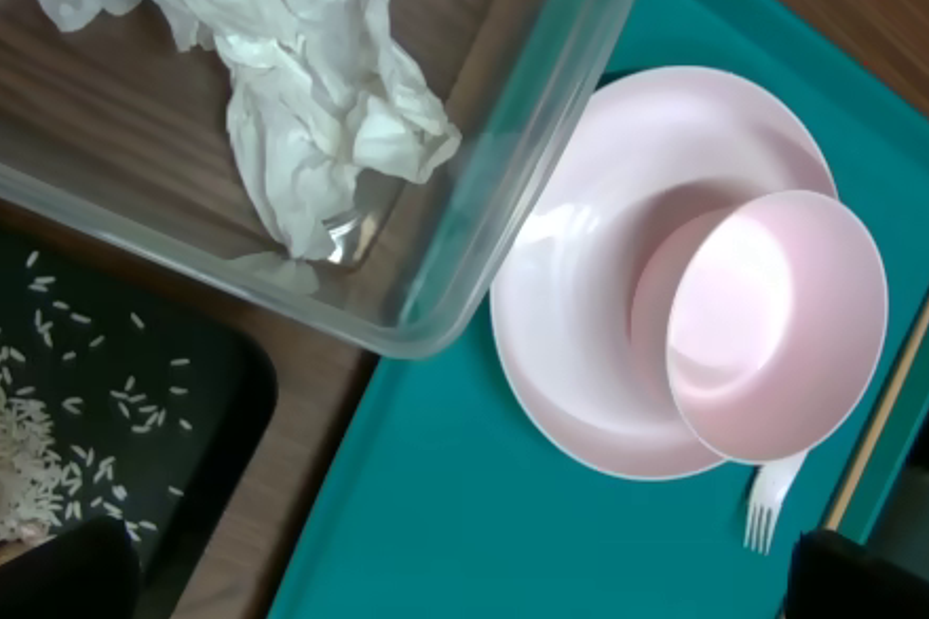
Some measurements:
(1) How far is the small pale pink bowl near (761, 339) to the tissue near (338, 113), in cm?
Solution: 23.4
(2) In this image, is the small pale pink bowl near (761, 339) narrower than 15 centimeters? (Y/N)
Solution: Y
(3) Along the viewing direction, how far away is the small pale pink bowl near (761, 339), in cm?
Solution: 34.7
